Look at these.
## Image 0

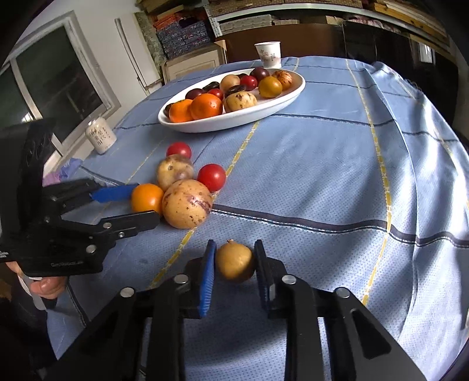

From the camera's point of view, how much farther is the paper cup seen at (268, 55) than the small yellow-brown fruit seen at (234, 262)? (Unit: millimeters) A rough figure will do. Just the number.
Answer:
272
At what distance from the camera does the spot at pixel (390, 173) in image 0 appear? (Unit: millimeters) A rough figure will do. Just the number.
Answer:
123
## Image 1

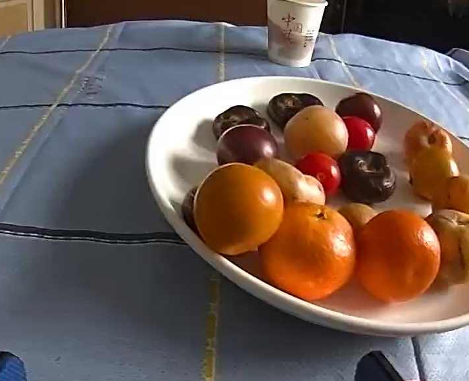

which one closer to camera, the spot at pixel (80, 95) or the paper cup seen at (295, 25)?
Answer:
spot at pixel (80, 95)
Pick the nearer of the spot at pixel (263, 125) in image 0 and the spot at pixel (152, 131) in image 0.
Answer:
spot at pixel (263, 125) in image 0
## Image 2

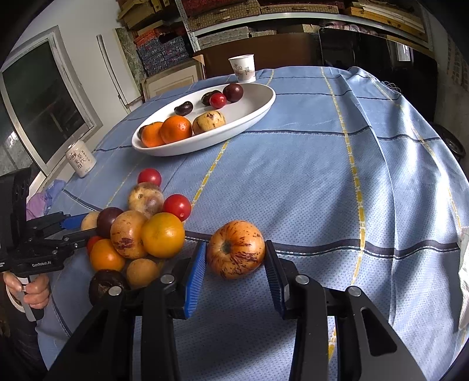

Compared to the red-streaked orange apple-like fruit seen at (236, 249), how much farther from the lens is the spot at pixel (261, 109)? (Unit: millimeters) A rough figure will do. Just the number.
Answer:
105
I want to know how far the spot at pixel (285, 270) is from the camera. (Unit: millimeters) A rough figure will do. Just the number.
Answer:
87
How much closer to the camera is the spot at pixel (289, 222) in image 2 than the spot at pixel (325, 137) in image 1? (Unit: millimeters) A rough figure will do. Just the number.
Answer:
131
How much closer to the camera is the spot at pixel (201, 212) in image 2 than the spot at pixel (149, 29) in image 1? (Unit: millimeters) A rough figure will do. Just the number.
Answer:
363
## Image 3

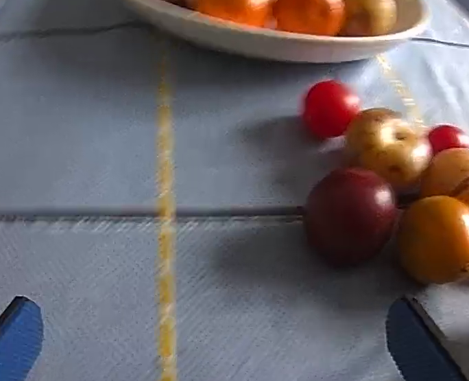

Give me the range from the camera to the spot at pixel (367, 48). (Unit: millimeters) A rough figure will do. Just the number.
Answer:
238
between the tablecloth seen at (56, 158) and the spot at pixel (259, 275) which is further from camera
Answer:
tablecloth seen at (56, 158)
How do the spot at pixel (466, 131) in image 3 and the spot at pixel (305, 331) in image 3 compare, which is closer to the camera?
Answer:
spot at pixel (305, 331) in image 3
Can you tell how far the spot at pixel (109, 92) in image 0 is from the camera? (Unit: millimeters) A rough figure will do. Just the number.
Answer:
1002
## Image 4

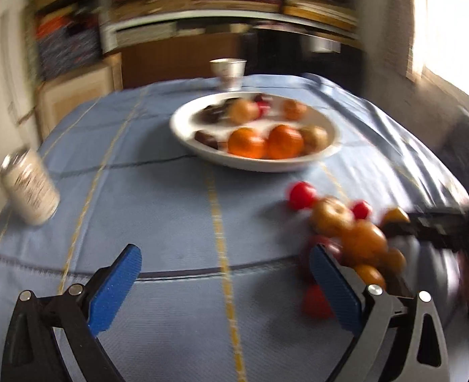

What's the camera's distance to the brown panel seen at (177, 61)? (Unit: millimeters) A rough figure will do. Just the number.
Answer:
1080
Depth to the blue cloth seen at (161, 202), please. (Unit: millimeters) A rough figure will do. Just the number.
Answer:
216
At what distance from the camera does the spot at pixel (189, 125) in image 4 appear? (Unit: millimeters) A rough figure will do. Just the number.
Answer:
313
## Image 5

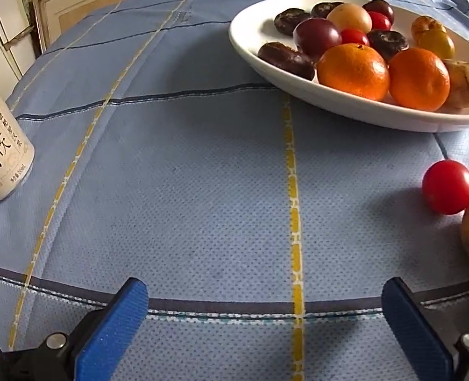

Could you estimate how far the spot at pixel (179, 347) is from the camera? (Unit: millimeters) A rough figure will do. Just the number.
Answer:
112
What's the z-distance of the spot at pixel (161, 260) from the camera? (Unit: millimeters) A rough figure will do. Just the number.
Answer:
140
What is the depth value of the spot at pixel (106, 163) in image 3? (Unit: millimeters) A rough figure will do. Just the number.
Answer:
198
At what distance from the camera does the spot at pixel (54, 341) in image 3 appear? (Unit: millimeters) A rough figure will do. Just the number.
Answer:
136
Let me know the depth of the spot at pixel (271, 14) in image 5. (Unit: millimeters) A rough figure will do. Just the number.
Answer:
261
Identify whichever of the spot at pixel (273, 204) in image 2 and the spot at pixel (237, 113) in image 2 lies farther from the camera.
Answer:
spot at pixel (237, 113) in image 2
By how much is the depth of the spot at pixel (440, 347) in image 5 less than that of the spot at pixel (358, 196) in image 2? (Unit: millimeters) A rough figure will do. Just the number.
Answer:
74
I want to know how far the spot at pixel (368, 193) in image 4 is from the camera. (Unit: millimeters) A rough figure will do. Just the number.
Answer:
240
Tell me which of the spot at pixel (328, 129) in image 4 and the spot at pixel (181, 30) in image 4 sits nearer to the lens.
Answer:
spot at pixel (328, 129) in image 4
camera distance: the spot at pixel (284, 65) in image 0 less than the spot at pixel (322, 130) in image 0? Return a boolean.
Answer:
false
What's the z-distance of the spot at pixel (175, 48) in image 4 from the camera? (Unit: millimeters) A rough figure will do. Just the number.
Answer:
1030
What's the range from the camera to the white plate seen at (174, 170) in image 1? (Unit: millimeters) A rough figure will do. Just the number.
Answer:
246
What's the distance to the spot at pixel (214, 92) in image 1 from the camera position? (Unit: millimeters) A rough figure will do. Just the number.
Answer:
311
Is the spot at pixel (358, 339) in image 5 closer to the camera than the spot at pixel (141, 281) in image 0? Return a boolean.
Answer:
true
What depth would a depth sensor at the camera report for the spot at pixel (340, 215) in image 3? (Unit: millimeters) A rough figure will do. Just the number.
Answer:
160
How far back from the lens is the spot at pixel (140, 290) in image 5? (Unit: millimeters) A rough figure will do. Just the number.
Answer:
109
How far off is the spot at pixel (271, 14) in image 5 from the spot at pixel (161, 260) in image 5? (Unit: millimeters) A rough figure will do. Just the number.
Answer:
263
